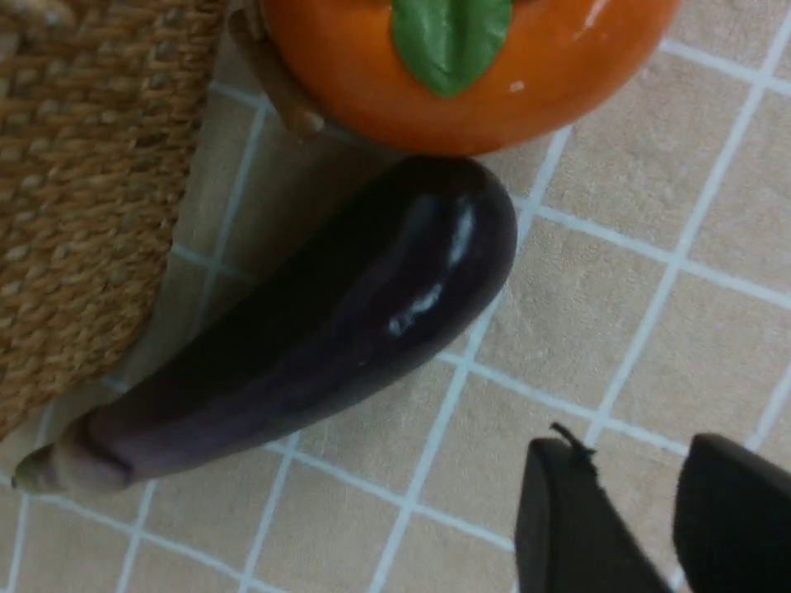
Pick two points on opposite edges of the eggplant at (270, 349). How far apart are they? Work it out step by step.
True size ≈ 3.5 cm
Edge pixels: (235, 305), (325, 417)
Size in the image = sqrt((325 - 235)^2 + (417 - 305)^2) = 144 px
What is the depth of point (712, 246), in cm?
19.3
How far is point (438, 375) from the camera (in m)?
0.216
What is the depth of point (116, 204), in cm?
17.2
